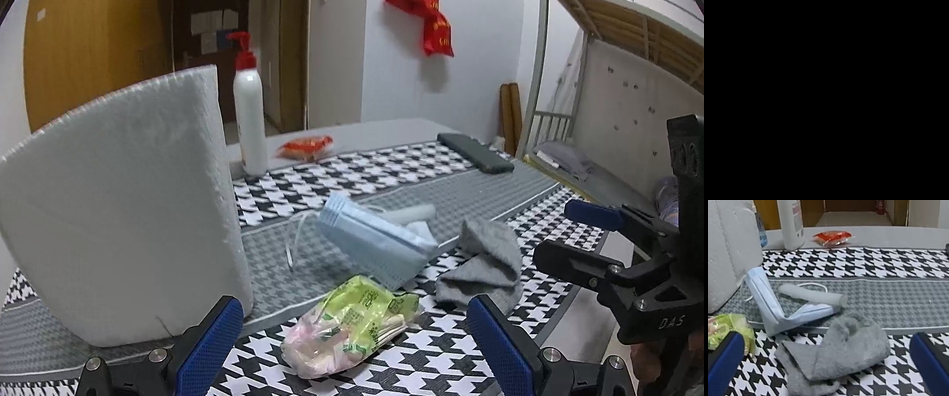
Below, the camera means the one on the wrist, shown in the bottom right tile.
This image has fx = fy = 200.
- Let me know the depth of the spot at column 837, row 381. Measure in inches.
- Roughly 6.4 in from the viewpoint.
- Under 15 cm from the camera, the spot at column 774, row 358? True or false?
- false
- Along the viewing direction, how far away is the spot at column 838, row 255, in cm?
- Close to 39.3 cm.
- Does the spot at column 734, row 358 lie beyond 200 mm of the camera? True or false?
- false
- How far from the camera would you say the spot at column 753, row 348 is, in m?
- About 0.206 m from the camera.
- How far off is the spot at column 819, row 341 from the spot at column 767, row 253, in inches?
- It's about 11.4 in.
